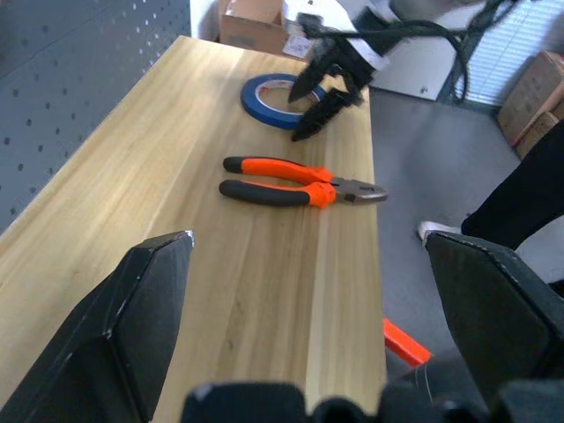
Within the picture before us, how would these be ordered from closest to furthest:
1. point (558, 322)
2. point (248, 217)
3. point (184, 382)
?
point (558, 322), point (184, 382), point (248, 217)

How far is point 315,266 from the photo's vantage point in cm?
28.0

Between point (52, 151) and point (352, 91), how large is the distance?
0.925ft

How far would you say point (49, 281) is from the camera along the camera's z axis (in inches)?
9.28

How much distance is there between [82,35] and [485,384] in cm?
36.7

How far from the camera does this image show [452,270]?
0.089 m

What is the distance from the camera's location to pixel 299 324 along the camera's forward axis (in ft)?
0.803

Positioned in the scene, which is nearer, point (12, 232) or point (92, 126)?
point (12, 232)

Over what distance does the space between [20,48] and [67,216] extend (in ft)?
0.405

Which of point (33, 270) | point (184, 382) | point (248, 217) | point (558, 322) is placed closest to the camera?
point (558, 322)

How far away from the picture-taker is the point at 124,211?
0.286 meters

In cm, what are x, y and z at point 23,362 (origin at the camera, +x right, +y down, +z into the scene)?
(-15.2, 8.9, 20.2)

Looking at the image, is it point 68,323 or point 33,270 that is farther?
point 33,270

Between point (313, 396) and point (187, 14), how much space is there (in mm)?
556

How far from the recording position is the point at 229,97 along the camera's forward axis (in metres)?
0.428

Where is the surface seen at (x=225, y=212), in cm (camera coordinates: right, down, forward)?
(-4.9, 0.0, 30.3)

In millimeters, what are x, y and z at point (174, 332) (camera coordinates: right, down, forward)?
(-26, 30, 85)

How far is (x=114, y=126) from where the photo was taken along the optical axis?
355 mm

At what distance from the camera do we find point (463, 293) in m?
0.084

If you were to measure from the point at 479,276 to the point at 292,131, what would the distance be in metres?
0.344

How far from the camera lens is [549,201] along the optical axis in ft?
2.906

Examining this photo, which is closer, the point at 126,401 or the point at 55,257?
the point at 126,401

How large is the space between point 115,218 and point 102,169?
61mm
